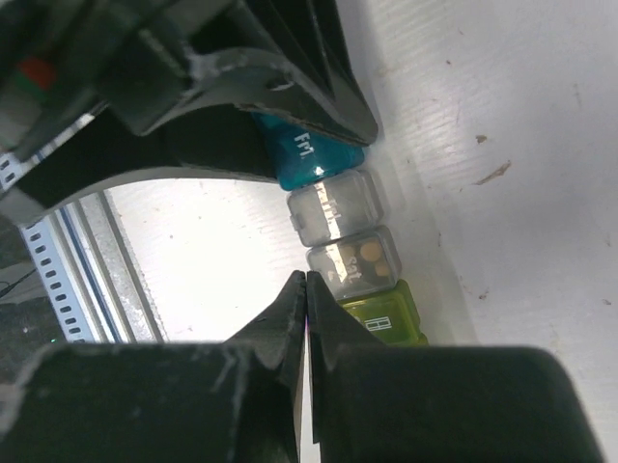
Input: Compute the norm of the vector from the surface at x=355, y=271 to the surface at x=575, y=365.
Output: approx. 10.6 cm
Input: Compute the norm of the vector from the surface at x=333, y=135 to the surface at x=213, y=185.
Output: approx. 10.2 cm
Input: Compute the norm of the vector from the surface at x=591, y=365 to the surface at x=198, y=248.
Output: approx. 21.5 cm
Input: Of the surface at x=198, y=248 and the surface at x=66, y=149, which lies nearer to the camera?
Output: the surface at x=66, y=149
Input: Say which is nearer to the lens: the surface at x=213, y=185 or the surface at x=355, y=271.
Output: the surface at x=355, y=271
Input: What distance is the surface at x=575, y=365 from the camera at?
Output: approx. 16.6 cm
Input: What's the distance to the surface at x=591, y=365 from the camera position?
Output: approx. 16.3 cm
